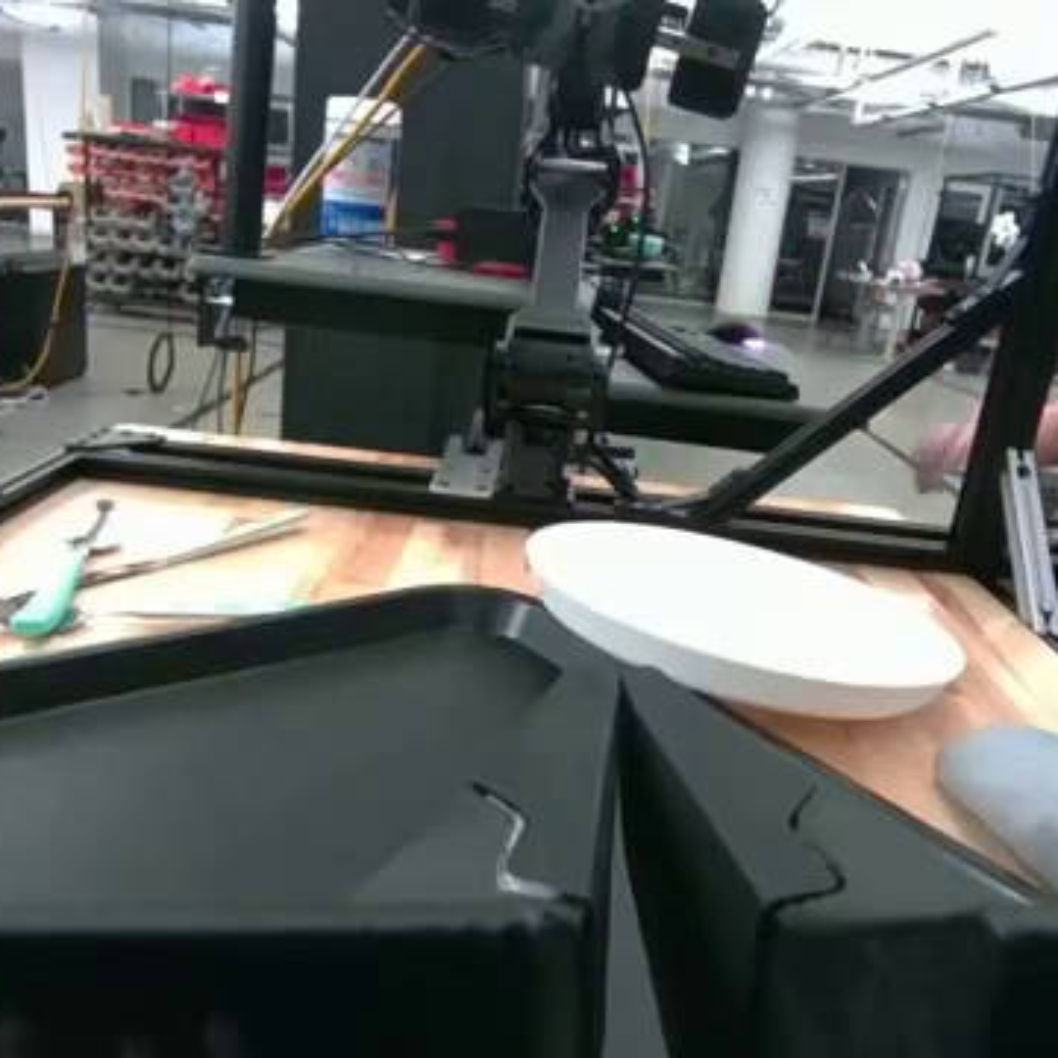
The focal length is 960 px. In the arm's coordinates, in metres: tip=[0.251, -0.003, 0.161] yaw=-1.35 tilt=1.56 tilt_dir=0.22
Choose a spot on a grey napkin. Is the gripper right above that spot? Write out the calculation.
Grey napkin: pixel (1053, 789)
Going straight down, the gripper lands: below the image
Gap right in the image ≈ 0.221 m
Gap up in the image ≈ 0.230 m
Image right, in the arm's axes = (cos(yaw), sin(yaw)) = (cos(-1.35), sin(-1.35)) = (0.219, -0.976)
Image up, in the arm's axes = (-sin(yaw), cos(yaw)) = (0.976, 0.219)
Move = gap right × image right + gap up × image up = 0.221 × (0.219, -0.976) + 0.230 × (0.976, 0.219) = (0.273, -0.165) m
New position = tip + move = (0.251, -0.003) + (0.273, -0.165) = (0.524, -0.168) m
Distance to move = √(0.273² + (-0.165)²) = 0.319 m
Lined up (within 0.02 m)? 0.319 ≥ 0.02, so no
